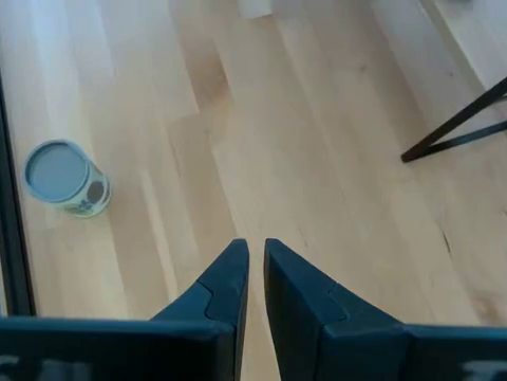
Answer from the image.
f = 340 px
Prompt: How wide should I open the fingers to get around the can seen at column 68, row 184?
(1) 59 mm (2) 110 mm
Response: 1

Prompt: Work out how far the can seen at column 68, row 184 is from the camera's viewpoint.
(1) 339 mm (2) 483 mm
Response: 1

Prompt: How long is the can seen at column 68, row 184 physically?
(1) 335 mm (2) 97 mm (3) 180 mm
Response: 2

